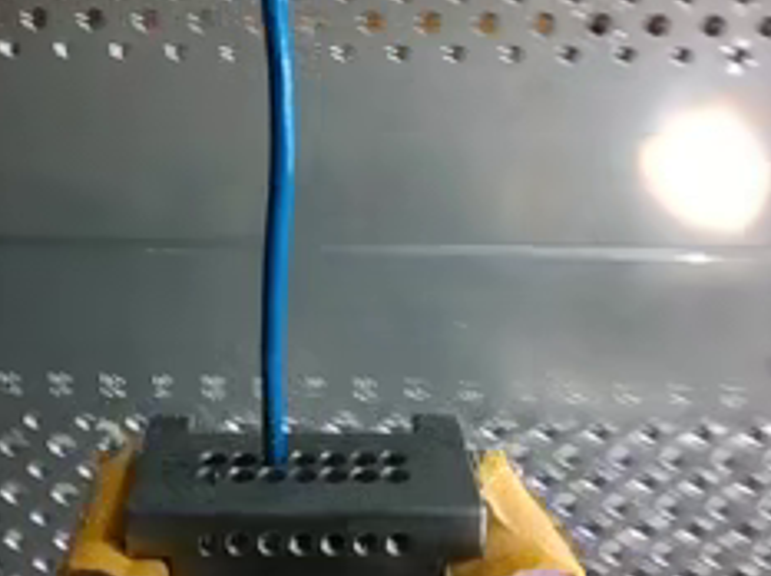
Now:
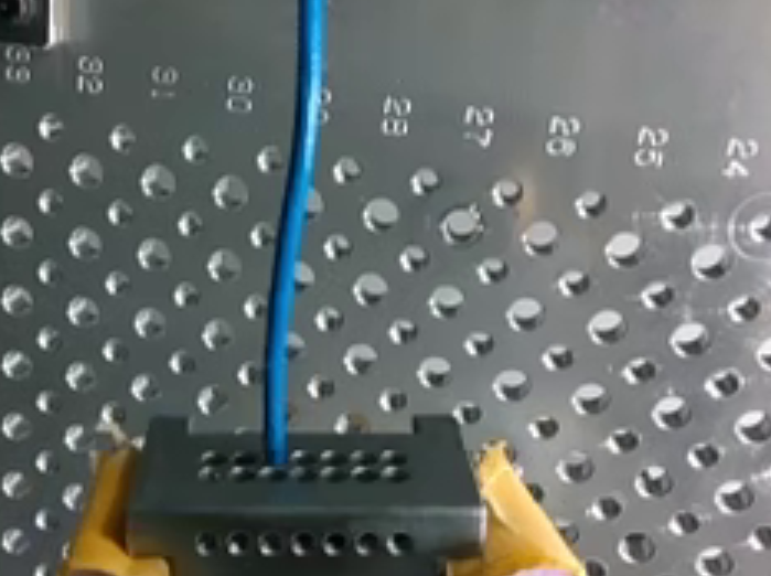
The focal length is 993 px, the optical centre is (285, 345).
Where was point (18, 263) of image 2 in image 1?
out of view
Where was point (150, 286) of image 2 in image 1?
out of view
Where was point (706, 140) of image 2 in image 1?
[141, 378]
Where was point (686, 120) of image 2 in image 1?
[127, 368]
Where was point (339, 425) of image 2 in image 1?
out of view
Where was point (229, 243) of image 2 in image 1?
out of view
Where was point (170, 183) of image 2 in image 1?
out of view
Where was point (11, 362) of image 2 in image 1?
out of view
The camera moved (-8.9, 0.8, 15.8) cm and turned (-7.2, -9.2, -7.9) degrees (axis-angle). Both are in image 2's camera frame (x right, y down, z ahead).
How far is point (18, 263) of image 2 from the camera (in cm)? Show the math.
Same point in image 1: out of view, so can't triangulate
Estimated depth ≈ 28.0 cm
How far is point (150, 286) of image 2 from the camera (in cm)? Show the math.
Same point in image 1: out of view, so can't triangulate
Estimated depth ≈ 27.4 cm
